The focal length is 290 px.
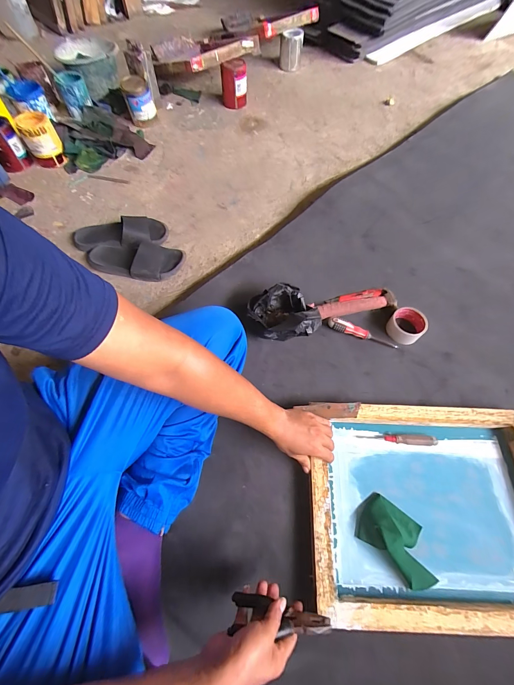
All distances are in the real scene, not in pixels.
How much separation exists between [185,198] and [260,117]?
1.703ft

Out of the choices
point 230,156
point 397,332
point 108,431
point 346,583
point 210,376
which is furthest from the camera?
point 230,156

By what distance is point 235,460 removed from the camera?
0.621 meters

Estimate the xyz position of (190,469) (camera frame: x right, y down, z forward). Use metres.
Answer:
(-0.126, 0.241, 0.557)

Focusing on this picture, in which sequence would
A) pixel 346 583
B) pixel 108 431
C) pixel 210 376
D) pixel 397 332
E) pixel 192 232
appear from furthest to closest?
pixel 192 232 → pixel 397 332 → pixel 346 583 → pixel 108 431 → pixel 210 376

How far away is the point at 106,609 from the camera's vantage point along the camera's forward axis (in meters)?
0.403

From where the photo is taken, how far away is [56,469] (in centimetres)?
39.2

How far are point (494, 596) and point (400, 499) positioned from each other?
0.660ft

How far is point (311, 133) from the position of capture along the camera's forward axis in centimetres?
114.2

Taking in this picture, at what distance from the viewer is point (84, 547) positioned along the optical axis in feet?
1.339

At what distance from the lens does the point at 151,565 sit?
0.485m

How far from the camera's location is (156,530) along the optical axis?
20.33 inches

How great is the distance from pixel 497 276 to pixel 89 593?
110.8 centimetres

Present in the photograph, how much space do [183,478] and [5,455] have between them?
0.309 metres

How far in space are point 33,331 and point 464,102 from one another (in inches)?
64.47

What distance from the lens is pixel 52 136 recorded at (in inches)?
36.60

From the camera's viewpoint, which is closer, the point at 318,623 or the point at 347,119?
the point at 318,623

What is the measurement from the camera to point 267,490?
1.979 ft

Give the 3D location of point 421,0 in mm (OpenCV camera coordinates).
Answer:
(681, -1414, 1213)

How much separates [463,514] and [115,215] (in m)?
1.169

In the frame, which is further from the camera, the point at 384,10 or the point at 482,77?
the point at 482,77

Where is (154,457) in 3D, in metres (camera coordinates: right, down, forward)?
(-0.191, 0.214, 0.547)
